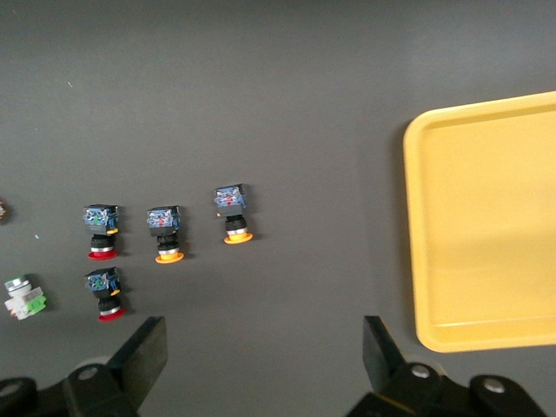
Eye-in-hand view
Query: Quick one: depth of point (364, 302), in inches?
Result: 19.6 inches
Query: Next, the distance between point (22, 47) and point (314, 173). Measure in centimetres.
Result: 43.5 centimetres
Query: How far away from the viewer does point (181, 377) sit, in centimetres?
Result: 56.0 centimetres
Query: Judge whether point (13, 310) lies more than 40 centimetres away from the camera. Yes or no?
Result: Yes
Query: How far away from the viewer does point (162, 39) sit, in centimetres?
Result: 43.6 centimetres
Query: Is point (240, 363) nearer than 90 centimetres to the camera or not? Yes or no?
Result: Yes
